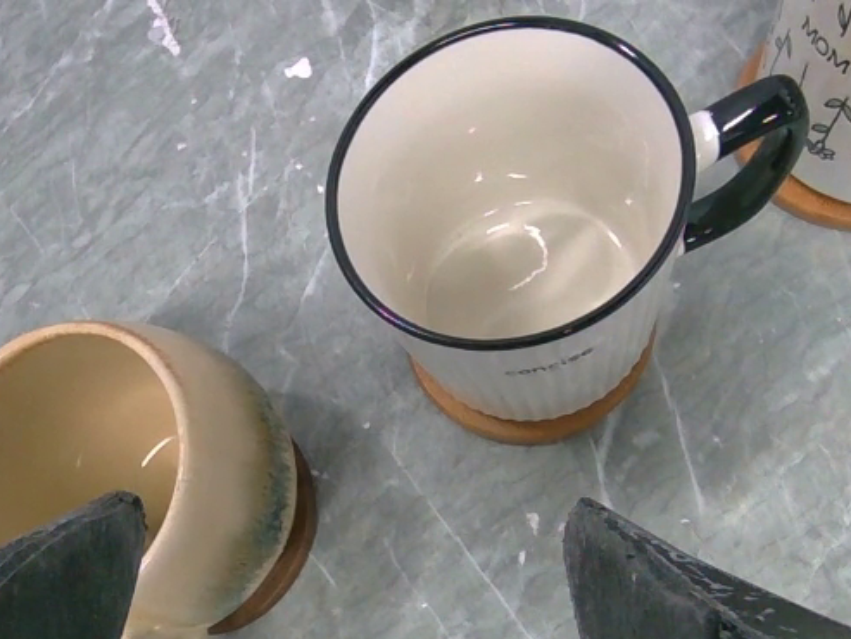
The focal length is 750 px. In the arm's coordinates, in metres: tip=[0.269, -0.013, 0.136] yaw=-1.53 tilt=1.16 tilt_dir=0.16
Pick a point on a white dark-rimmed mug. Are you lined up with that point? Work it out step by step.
White dark-rimmed mug: pixel (516, 216)
Spot straight below the gripper: (457, 555)
Gap right in the picture ~ 0.029 m
Gap up in the picture ~ 0.105 m
Picture right, in the arm's axes = (cos(yaw), sin(yaw)) = (cos(-1.53), sin(-1.53)) = (0.041, -0.999)
Picture up, in the arm's axes = (-sin(yaw), cos(yaw)) = (0.999, 0.041)
Move = gap right * picture right + gap up * picture up = 0.029 * (0.041, -0.999) + 0.105 * (0.999, 0.041) = (0.106, -0.025) m
Target = tip + move = (0.269, -0.013) + (0.106, -0.025) = (0.375, -0.038) m
Length of the move = sqrt(0.106**2 + (-0.025)**2) = 0.109 m
Lined up (within 0.02 m)? 0.109 >= 0.02, so no
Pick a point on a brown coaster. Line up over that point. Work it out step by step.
Brown coaster: pixel (800, 199)
Spot straight below the gripper: (457, 555)
Gap right in the picture ~ 0.124 m
Gap up in the picture ~ 0.120 m
Picture right, in the arm's axes = (cos(yaw), sin(yaw)) = (cos(-1.53), sin(-1.53)) = (0.041, -0.999)
Picture up, in the arm's axes = (-sin(yaw), cos(yaw)) = (0.999, 0.041)
Move = gap right * picture right + gap up * picture up = 0.124 * (0.041, -0.999) + 0.120 * (0.999, 0.041) = (0.125, -0.119) m
Target = tip + move = (0.269, -0.013) + (0.125, -0.119) = (0.394, -0.132) m
Length of the move = sqrt(0.125**2 + (-0.119)**2) = 0.173 m
Lined up to begin with (within 0.02 m)? 0.173 >= 0.02, so no
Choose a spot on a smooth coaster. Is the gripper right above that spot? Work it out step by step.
Smooth coaster: pixel (525, 432)
Spot straight below the gripper: (457, 555)
Gap right in the picture ~ 0.027 m
Gap up in the picture ~ 0.041 m
Picture right, in the arm's axes = (cos(yaw), sin(yaw)) = (cos(-1.53), sin(-1.53)) = (0.041, -0.999)
Picture up, in the arm's axes = (-sin(yaw), cos(yaw)) = (0.999, 0.041)
Move = gap right * picture right + gap up * picture up = 0.027 * (0.041, -0.999) + 0.041 * (0.999, 0.041) = (0.042, -0.025) m
Target = tip + move = (0.269, -0.013) + (0.042, -0.025) = (0.311, -0.038) m
Length of the move = sqrt(0.042**2 + (-0.025)**2) = 0.049 m
Lined up (within 0.02 m)? 0.049 >= 0.02, so no
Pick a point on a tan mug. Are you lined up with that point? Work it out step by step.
Tan mug: pixel (104, 406)
Spot straight below the gripper: (457, 555)
Gap right in the picture ~ -0.113 m
Gap up in the picture ~ 0.048 m
Picture right, in the arm's axes = (cos(yaw), sin(yaw)) = (cos(-1.53), sin(-1.53)) = (0.041, -0.999)
Picture up, in the arm's axes = (-sin(yaw), cos(yaw)) = (0.999, 0.041)
Move = gap right * picture right + gap up * picture up = -0.113 * (0.041, -0.999) + 0.048 * (0.999, 0.041) = (0.043, 0.115) m
Target = tip + move = (0.269, -0.013) + (0.043, 0.115) = (0.312, 0.102) m
Length of the move = sqrt(0.043**2 + 0.115**2) = 0.123 m
Lined up (within 0.02 m)? 0.123 >= 0.02, so no
